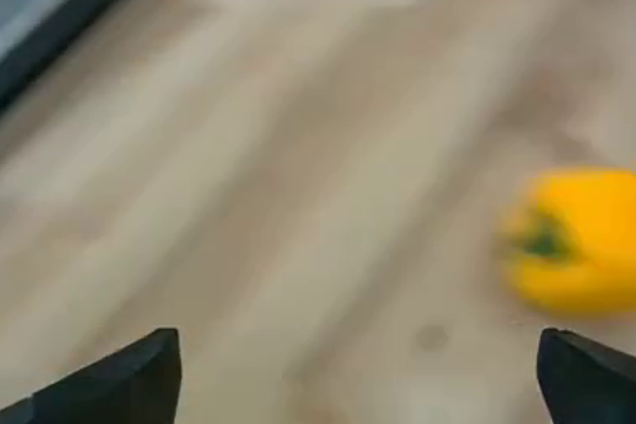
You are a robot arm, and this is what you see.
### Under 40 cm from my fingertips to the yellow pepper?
Yes.

